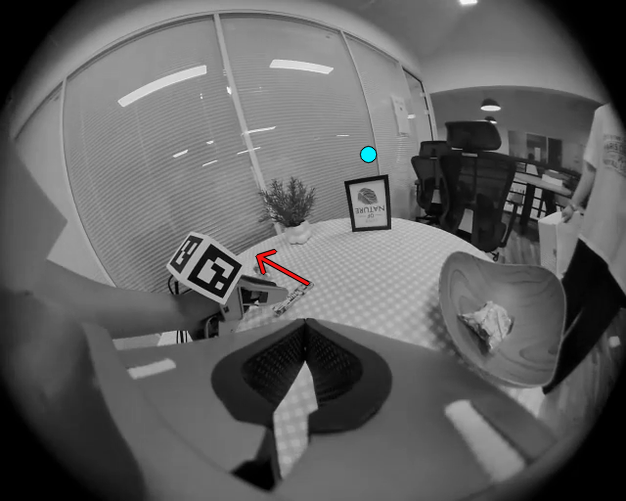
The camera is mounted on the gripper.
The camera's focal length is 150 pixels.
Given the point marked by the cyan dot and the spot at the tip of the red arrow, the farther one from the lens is the point marked by the cyan dot.
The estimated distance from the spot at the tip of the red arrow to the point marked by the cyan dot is 1223 mm.
